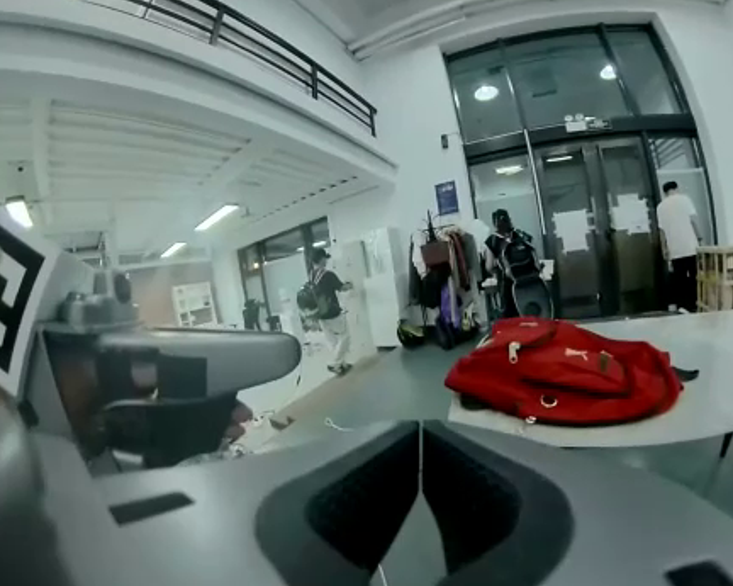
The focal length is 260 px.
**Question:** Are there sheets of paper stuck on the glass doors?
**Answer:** Yes, there are pale sheets of paper on the doors.

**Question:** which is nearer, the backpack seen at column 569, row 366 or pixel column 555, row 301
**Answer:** The backpack seen at column 569, row 366.

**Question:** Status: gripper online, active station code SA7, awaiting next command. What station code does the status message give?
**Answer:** The active station code is SA7.

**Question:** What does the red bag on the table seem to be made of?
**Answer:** It seems to be made of fabric.

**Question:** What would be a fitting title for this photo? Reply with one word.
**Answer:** Workshop

